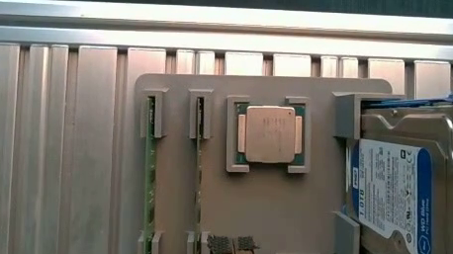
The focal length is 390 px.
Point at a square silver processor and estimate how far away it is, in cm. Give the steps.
Location: (270, 126)
Opposite edges: (271, 106), (271, 162)
Size in pixels = 162 − 106 = 56 px
Real size ≈ 4.3 cm
Distance from the camera = focal length × real size ÷ size in pixels = 390 × 4.3 ÷ 56 = 29.9 cm
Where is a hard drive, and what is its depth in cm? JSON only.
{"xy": [410, 176], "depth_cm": 21.3}
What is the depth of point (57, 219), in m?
0.311
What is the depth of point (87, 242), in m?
0.310
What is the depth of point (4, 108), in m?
0.314
